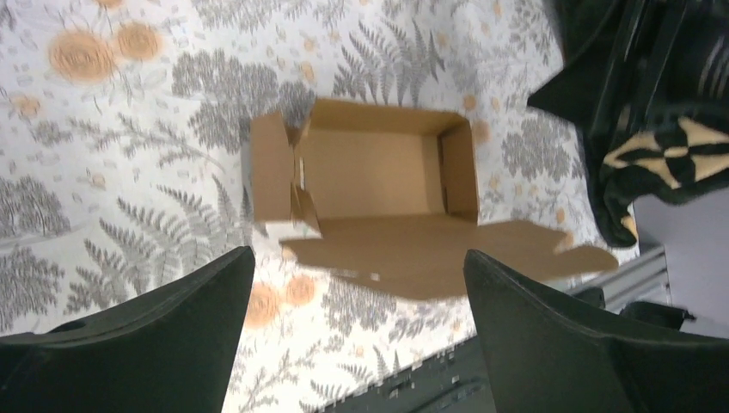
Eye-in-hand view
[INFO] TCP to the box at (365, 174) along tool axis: 19.6 centimeters
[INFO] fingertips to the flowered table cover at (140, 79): 26.2 centimeters
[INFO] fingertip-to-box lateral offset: 0.1 centimeters right
